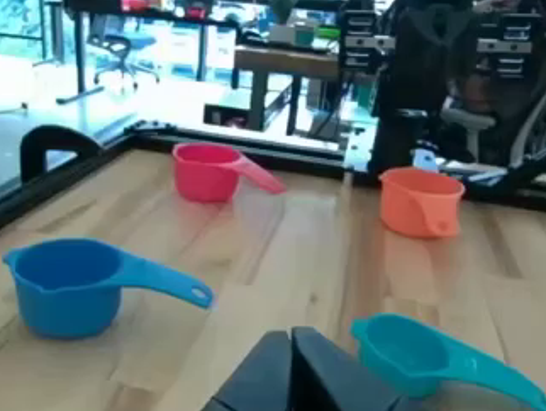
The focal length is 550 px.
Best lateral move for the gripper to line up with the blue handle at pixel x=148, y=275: left.
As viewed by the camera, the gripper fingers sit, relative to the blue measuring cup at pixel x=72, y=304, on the right.
